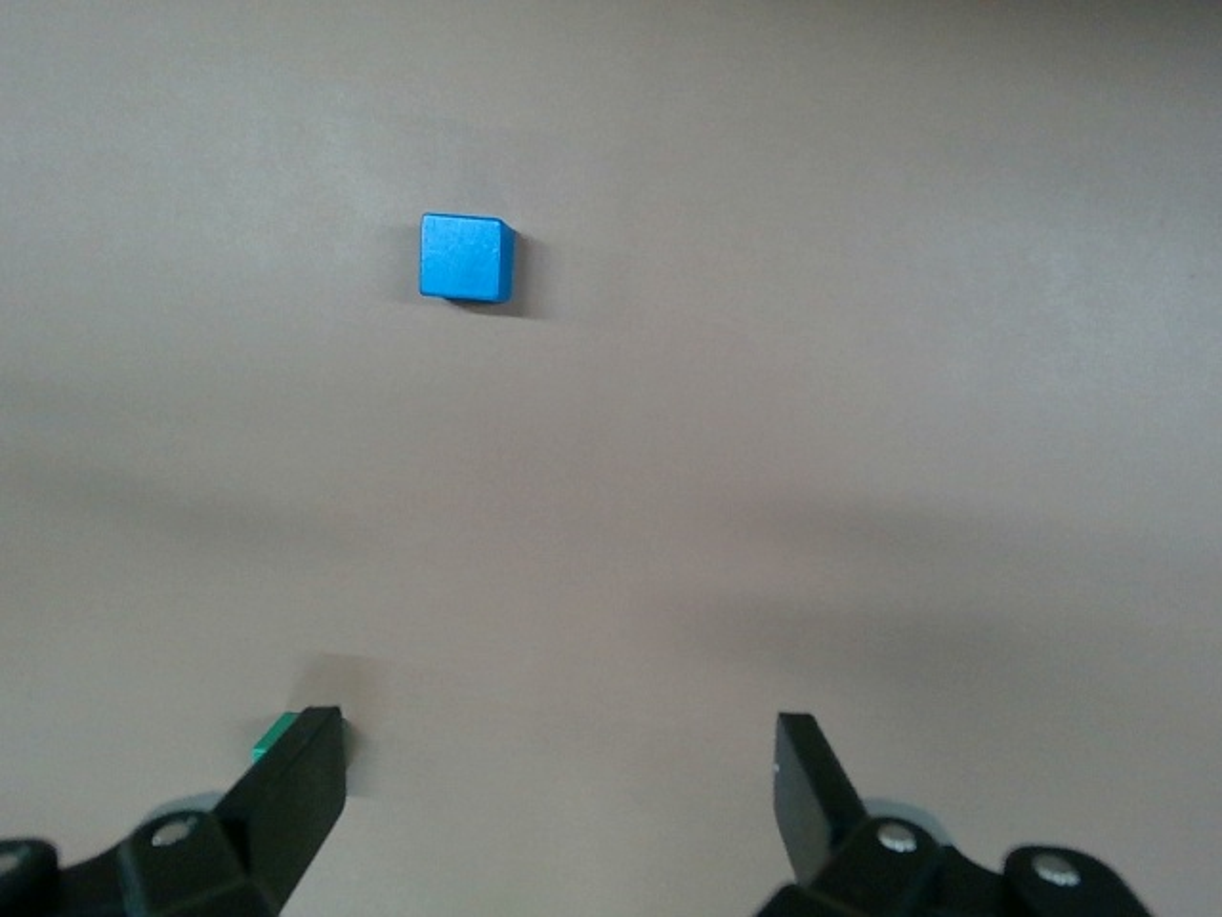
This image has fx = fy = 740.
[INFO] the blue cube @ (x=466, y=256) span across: 5.7cm
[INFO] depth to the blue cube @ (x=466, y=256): 44.9cm
